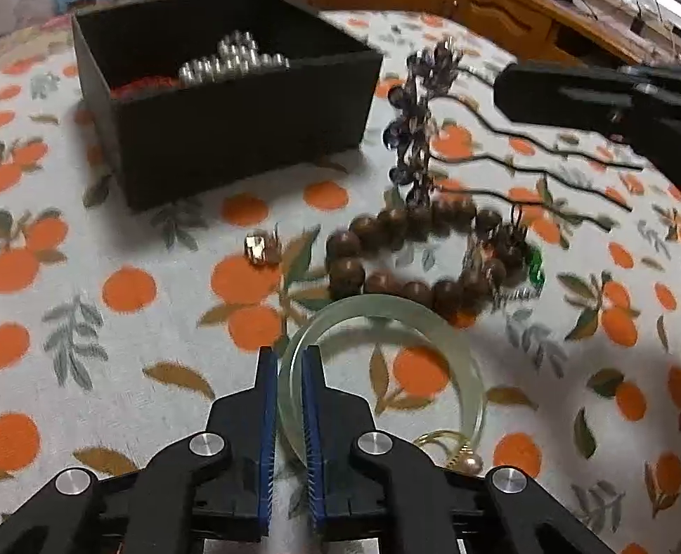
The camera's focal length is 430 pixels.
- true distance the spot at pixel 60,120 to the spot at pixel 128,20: 72 millimeters.
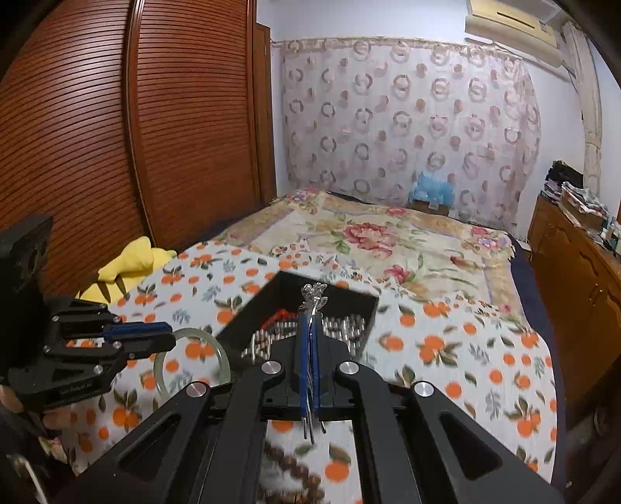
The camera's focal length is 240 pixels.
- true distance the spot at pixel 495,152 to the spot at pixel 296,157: 1811 millimeters.
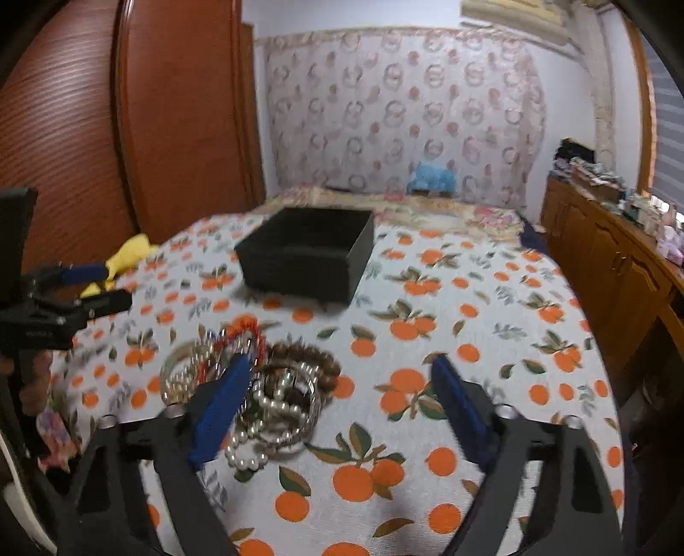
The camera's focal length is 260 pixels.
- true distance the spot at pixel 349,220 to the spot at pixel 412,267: 103 millimeters.
